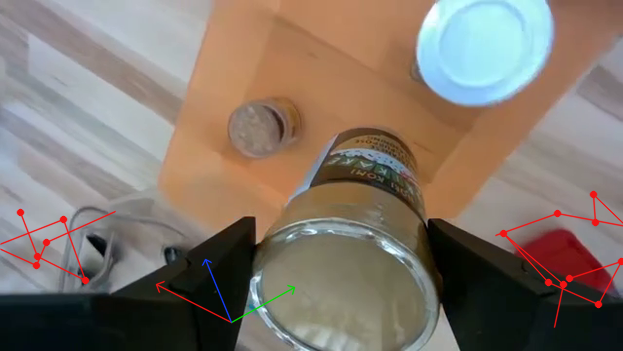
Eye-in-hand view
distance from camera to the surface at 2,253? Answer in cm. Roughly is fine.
48cm
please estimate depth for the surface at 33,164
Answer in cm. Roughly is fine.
39cm
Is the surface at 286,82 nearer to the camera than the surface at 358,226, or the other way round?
the surface at 358,226
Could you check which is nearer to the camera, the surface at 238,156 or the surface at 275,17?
the surface at 275,17
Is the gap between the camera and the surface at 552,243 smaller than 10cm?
no
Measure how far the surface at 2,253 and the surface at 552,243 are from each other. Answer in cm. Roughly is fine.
69cm
